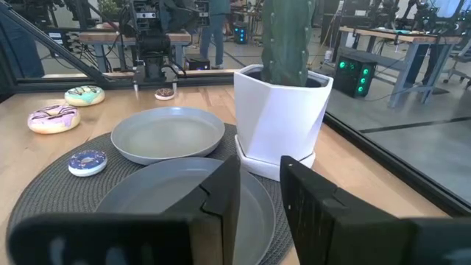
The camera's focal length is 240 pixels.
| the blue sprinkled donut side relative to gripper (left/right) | left |
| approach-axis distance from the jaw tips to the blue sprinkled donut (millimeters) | 203 |
